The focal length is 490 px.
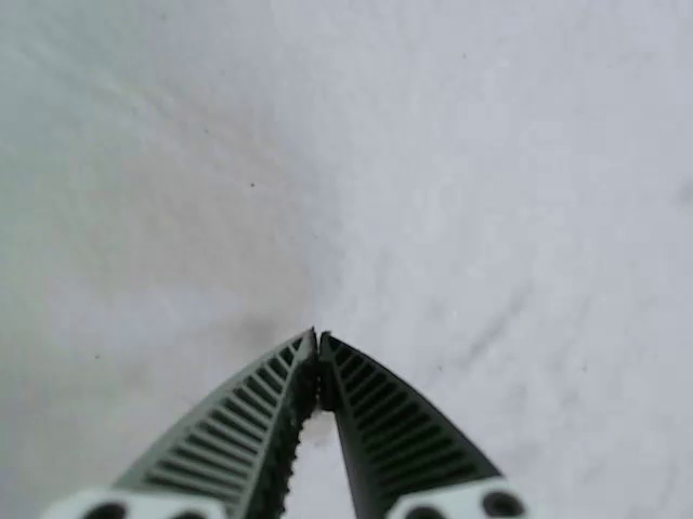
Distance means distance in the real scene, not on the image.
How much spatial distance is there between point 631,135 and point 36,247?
0.167m

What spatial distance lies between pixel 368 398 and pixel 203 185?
74 millimetres

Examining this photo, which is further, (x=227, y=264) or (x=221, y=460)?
(x=227, y=264)

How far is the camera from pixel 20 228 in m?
0.135

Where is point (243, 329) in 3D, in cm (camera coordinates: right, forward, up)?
(-2.9, 13.8, -1.9)

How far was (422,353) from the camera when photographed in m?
0.140

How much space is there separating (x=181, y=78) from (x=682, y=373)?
164 millimetres

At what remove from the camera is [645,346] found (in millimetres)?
141

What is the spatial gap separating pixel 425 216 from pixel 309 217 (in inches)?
1.27

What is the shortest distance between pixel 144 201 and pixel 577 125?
0.120 m

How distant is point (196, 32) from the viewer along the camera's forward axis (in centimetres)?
13.0

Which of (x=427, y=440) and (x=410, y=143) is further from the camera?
(x=410, y=143)

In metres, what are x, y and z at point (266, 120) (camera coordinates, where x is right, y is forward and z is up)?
(-0.021, 0.133, 0.038)

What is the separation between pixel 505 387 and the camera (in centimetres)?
14.1

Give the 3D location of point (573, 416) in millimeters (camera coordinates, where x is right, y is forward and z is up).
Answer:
(66, 143, -45)

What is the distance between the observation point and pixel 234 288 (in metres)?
0.137

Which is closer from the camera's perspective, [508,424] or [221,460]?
[221,460]

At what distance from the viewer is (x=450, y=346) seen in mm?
140

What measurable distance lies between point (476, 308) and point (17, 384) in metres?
0.132

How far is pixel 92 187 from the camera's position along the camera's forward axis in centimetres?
13.4

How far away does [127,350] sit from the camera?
0.138 meters
